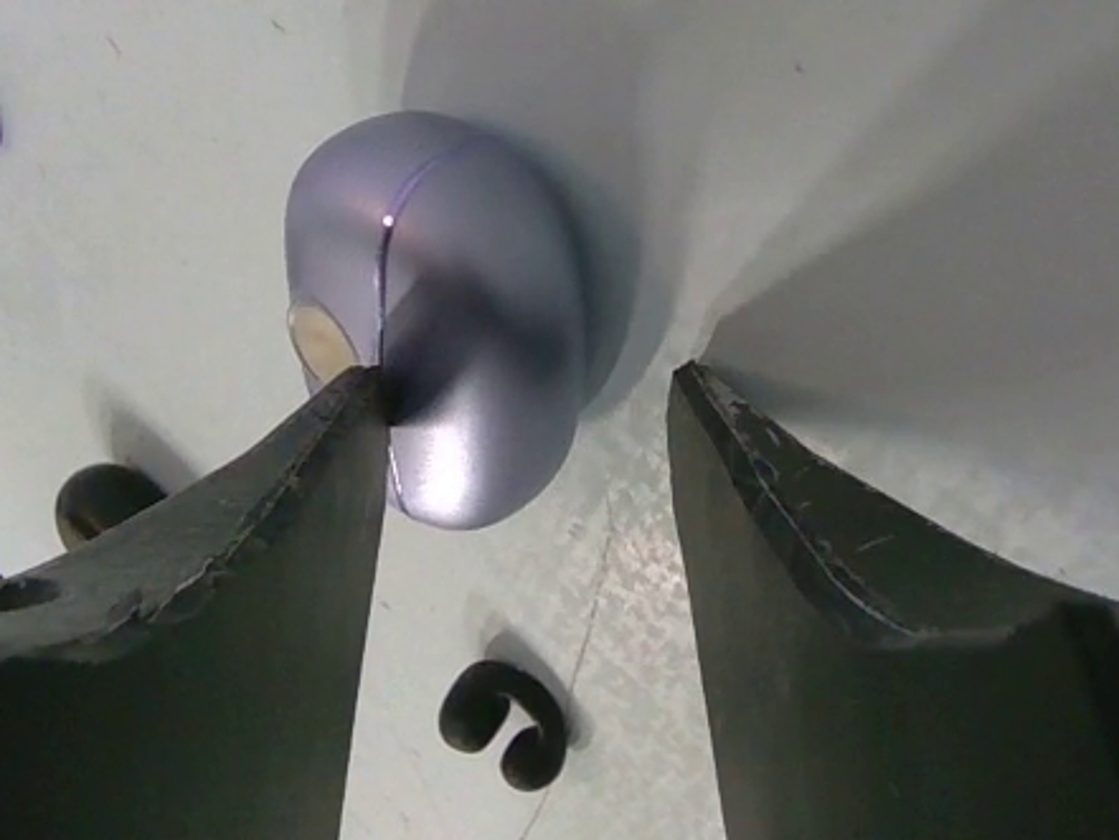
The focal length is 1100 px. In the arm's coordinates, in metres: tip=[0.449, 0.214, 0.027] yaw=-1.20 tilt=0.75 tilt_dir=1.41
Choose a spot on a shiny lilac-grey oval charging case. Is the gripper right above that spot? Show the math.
Shiny lilac-grey oval charging case: pixel (432, 239)
Going straight down, the gripper lands at: (530, 383)
Offset right in the picture ≈ -0.009 m
Offset up in the picture ≈ 0.023 m
Picture right, in the arm's axes = (cos(yaw), sin(yaw)) = (cos(-1.20), sin(-1.20)) = (0.362, -0.932)
Picture up, in the arm's axes = (-sin(yaw), cos(yaw)) = (0.932, 0.362)
Move = offset right · picture right + offset up · picture up = -0.009 · (0.362, -0.932) + 0.023 · (0.932, 0.362) = (0.018, 0.017) m
New position = tip + move = (0.449, 0.214) + (0.018, 0.017) = (0.467, 0.231) m
Distance to move = √(0.018² + 0.017²) = 0.025 m
Lined up (within 0.02 m)? 0.025 ≥ 0.02, so no
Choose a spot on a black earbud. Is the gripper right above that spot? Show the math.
Black earbud: pixel (490, 683)
Going straight down, the gripper lands at: (530, 383)
Offset right in the picture ≈ -0.021 m
Offset up in the picture ≈ -0.090 m
Picture right, in the arm's axes = (cos(yaw), sin(yaw)) = (cos(-1.20), sin(-1.20)) = (0.362, -0.932)
Picture up, in the arm's axes = (-sin(yaw), cos(yaw)) = (0.932, 0.362)
Move = offset right · picture right + offset up · picture up = -0.021 · (0.362, -0.932) + (-0.090) · (0.932, 0.362) = (-0.091, -0.013) m
New position = tip + move = (0.449, 0.214) + (-0.091, -0.013) = (0.358, 0.201) m
Distance to move = √((-0.091)² + (-0.013)²) = 0.092 m
Lined up (within 0.02 m)? 0.092 ≥ 0.02, so no
